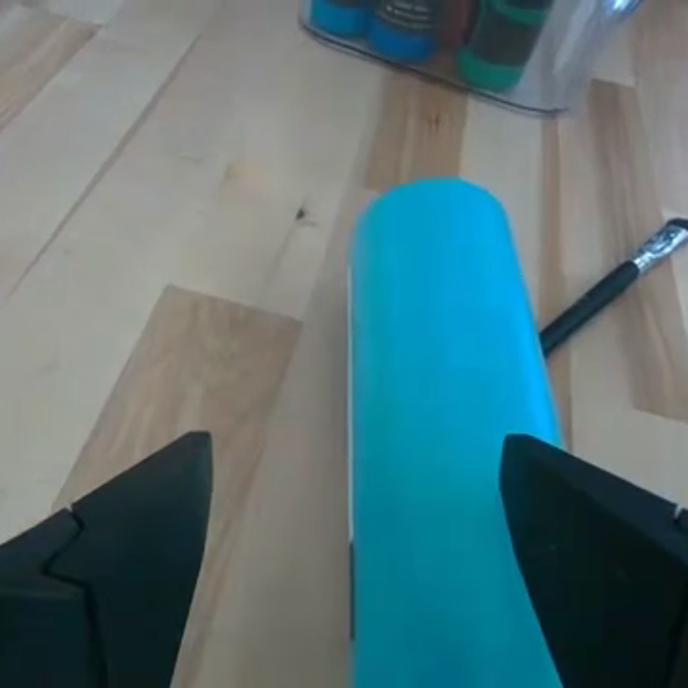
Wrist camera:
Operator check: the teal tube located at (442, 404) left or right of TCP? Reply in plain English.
To center on the teal tube located at (442, 404), the arm must translate right.

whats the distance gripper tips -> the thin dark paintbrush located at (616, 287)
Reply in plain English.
The gap from the gripper tips to the thin dark paintbrush located at (616, 287) is around 161 mm.

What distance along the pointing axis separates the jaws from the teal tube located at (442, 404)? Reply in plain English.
Counting only the direction the gripper points, the teal tube located at (442, 404) is ahead of the jaw tips by 24 mm.

